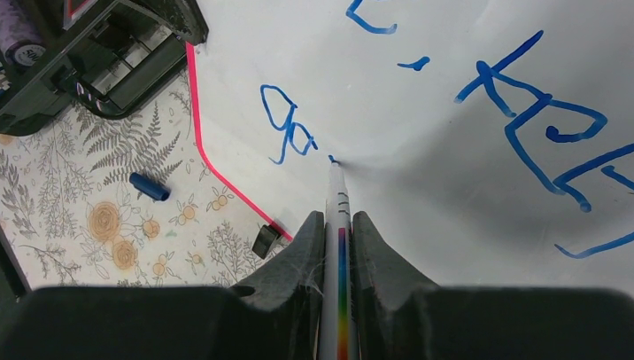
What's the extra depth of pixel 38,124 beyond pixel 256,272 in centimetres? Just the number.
31.8
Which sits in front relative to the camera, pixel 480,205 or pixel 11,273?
pixel 480,205
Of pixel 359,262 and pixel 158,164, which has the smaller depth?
pixel 359,262
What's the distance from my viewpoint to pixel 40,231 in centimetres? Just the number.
41.8
